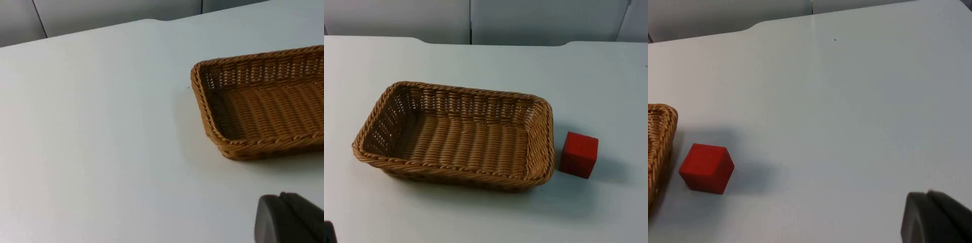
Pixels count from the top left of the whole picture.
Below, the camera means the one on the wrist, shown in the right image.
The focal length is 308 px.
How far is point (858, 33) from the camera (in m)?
0.655
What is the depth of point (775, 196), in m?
0.416
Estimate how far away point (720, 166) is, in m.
0.417
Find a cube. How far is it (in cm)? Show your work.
Location: (706, 168)
Opposite edges: (681, 164), (732, 172)
Size in pixels = √((732 - 681)² + (172 - 164)²) = 52 px
Actual size ≈ 6.8 cm
Distance from the camera = focal length · actual size / size in pixels = 308 · 6.8 / 52 = 40.3 cm
